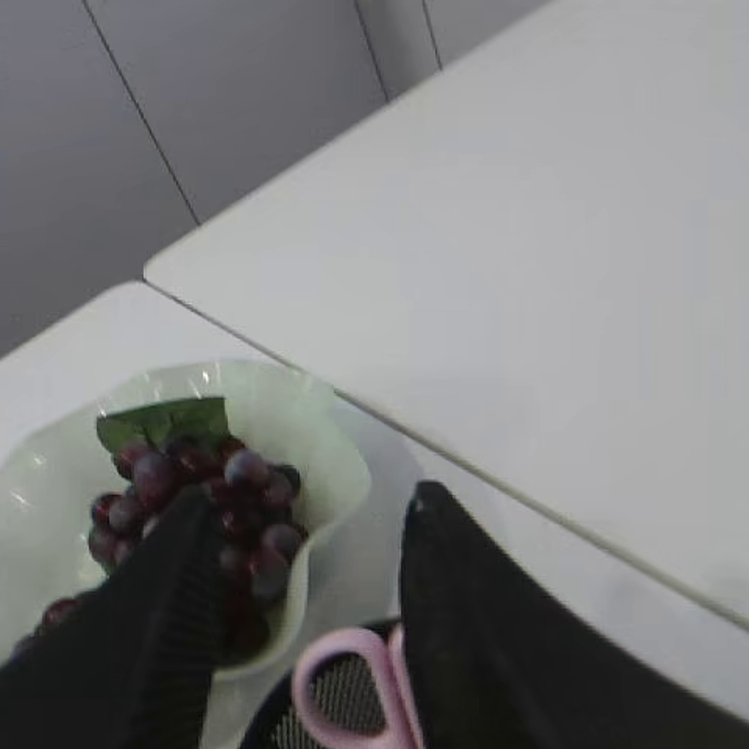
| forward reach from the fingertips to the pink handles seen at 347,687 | 36mm |
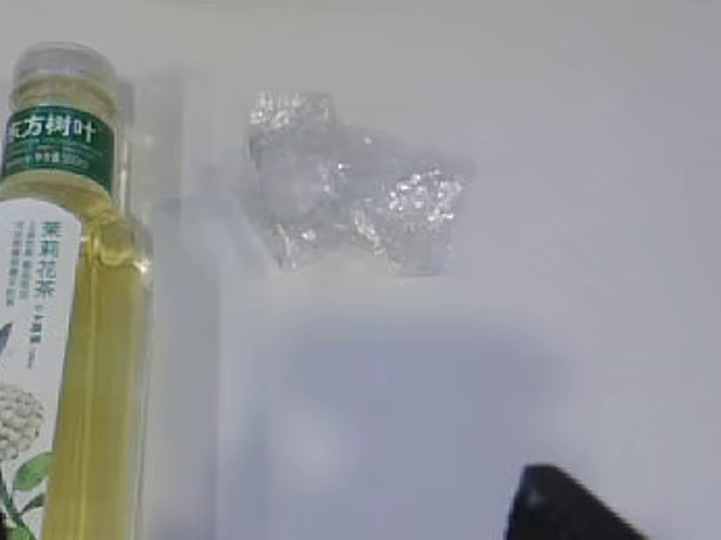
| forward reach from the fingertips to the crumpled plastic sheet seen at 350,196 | 259mm |
